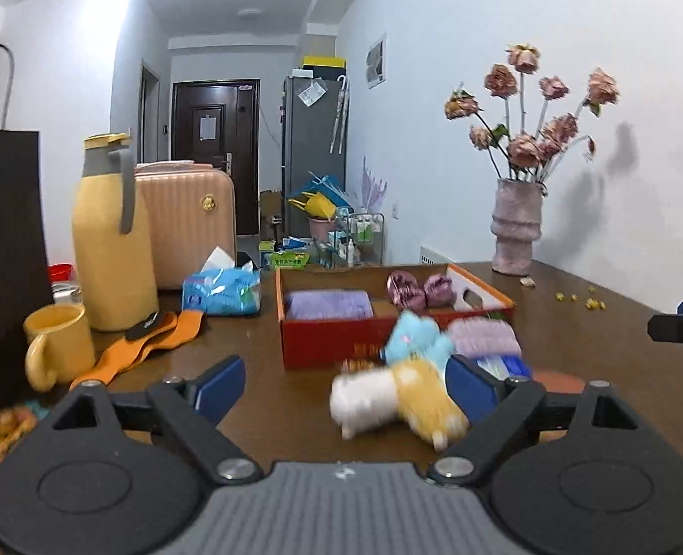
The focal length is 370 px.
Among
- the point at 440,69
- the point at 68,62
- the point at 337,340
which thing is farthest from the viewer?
the point at 68,62

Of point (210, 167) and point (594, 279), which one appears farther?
point (594, 279)

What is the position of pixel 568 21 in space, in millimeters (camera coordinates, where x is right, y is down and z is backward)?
(642, -723, -722)

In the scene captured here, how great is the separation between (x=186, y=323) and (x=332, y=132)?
2864 millimetres

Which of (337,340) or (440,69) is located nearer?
(337,340)

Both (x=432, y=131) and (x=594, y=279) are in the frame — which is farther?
(x=432, y=131)

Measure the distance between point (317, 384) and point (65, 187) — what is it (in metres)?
2.864

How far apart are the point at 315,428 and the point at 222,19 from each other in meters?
4.333

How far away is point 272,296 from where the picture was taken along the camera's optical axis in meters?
0.695

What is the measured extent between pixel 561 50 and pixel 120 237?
1.168 meters

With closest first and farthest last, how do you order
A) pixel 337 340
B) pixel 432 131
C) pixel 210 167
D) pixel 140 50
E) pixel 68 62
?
pixel 337 340 < pixel 210 167 < pixel 432 131 < pixel 68 62 < pixel 140 50

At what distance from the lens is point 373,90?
7.851 ft

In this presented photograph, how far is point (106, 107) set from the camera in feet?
7.064

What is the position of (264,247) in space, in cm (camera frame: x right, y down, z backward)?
(-71.9, -27.9, -345.8)

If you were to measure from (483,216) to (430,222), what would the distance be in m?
0.449

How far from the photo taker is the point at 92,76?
2.035 metres

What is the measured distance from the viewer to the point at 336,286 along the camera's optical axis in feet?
2.140

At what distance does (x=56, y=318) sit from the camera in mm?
402

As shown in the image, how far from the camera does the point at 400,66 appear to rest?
191.0 centimetres

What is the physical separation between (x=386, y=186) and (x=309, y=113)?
121.5cm

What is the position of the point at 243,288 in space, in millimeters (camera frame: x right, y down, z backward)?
(-160, 19, -594)

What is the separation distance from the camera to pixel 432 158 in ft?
5.524

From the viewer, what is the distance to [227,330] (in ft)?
1.789
